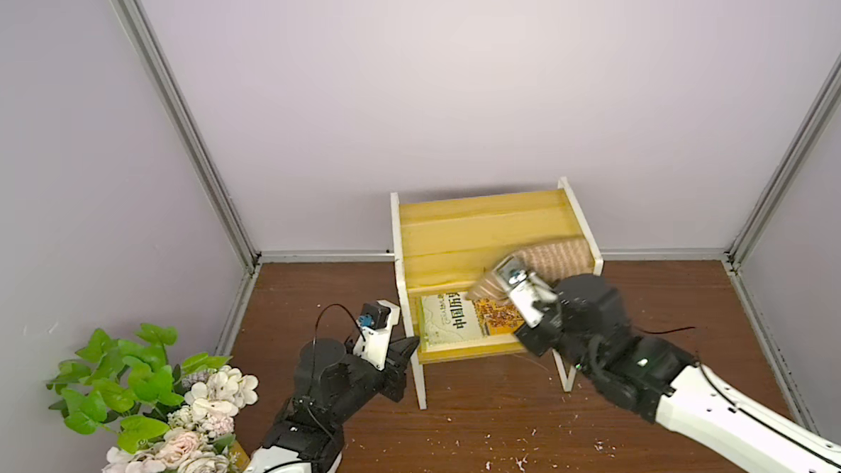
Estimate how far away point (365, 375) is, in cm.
70.8
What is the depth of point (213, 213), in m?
1.132
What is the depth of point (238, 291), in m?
1.252
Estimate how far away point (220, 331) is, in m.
1.172
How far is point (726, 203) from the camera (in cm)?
116.3
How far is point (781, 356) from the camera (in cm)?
111.1
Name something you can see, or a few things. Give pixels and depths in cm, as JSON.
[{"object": "artificial flower bouquet", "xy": [174, 409], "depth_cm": 66.2}]
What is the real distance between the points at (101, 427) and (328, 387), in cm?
26.6
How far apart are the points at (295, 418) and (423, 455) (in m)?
0.339
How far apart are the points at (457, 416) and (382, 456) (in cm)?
15.4
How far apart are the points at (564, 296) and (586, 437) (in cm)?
47.2
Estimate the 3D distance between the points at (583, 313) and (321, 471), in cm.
36.0
